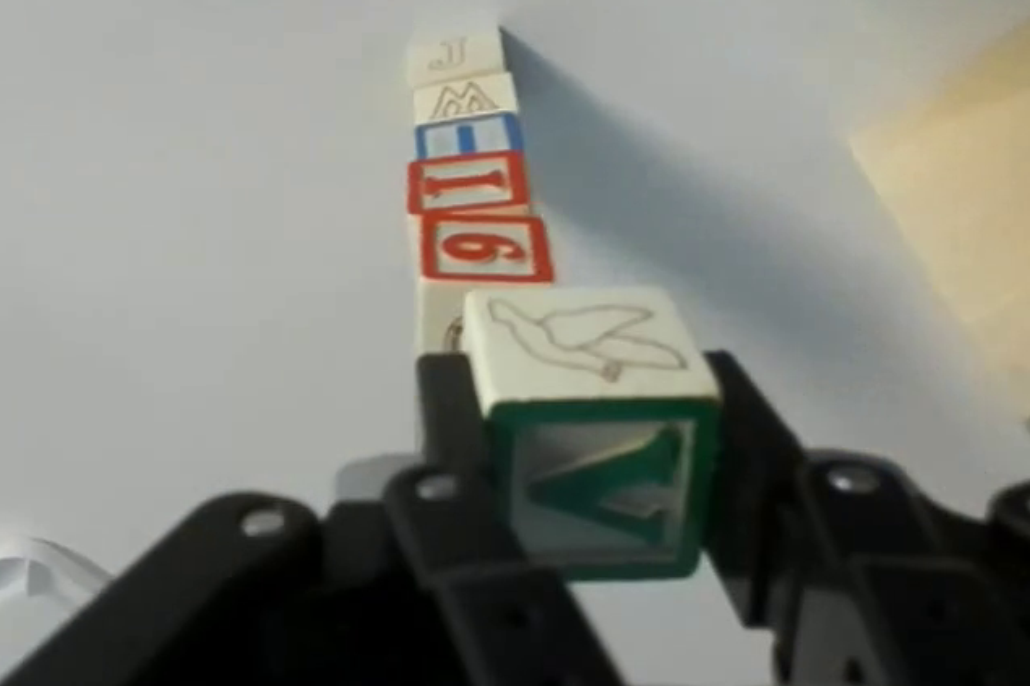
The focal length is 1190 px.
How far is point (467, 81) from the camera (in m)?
0.359
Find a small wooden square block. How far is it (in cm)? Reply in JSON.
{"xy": [589, 490], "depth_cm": 15.0}
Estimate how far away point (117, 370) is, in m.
0.474
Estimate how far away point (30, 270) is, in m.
0.445
